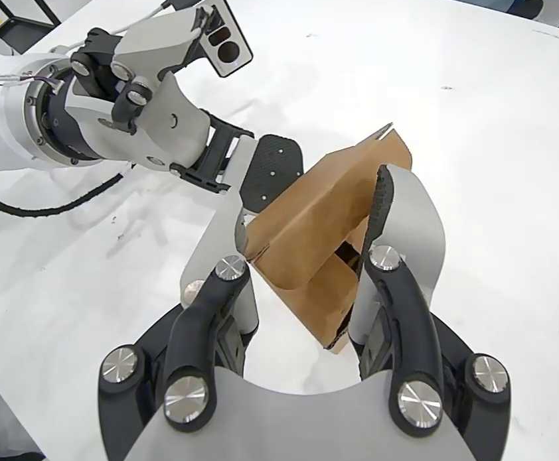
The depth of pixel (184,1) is 7.9 inches.
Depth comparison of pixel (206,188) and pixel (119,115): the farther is pixel (206,188).
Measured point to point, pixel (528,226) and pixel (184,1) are 12.2 inches apart.
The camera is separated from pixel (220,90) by 13.8 inches.
